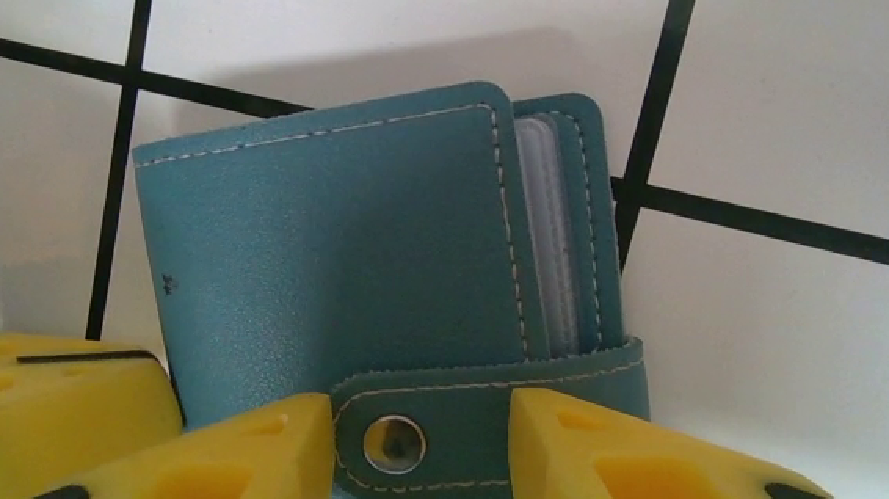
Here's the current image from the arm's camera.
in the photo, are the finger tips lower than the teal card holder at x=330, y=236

yes

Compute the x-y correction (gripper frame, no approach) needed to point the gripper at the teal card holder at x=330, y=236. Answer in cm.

left 1.4, then up 2.3

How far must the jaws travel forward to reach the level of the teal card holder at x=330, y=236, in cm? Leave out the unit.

1.7

